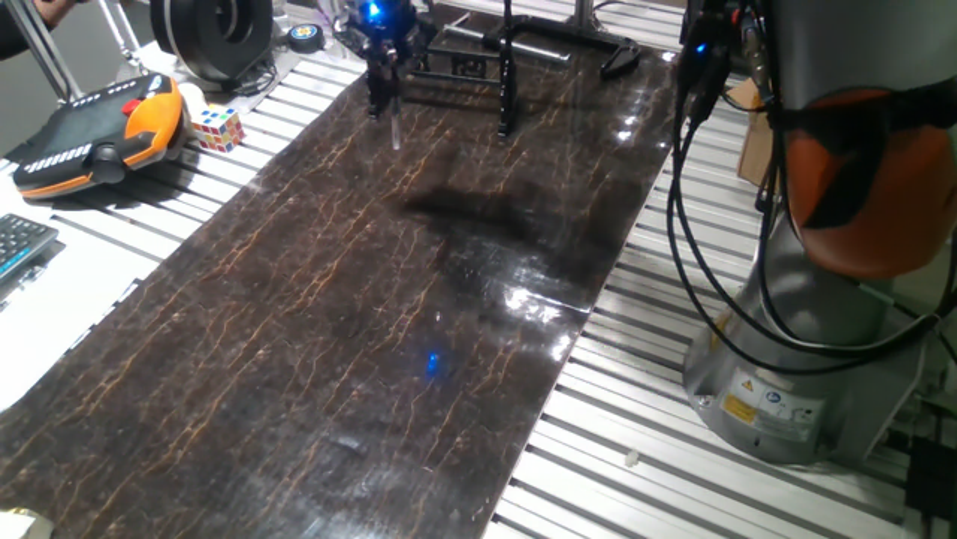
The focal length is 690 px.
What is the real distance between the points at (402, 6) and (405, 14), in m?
0.015
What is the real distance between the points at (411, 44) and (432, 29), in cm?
5.5
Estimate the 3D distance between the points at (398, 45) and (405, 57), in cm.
3.0
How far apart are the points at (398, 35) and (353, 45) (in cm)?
6.6
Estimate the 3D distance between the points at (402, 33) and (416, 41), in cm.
4.0
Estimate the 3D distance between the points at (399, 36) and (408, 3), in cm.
4.9
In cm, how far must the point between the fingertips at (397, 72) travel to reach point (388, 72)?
2.0
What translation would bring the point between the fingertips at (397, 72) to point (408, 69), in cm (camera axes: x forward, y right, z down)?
-1.6, 1.8, 0.1
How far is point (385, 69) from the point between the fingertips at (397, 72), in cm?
2.6
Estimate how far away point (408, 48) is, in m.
0.887
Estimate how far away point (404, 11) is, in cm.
80.0
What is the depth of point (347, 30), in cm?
85.4
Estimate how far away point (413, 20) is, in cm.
82.9
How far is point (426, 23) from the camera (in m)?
0.841
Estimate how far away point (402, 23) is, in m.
0.832
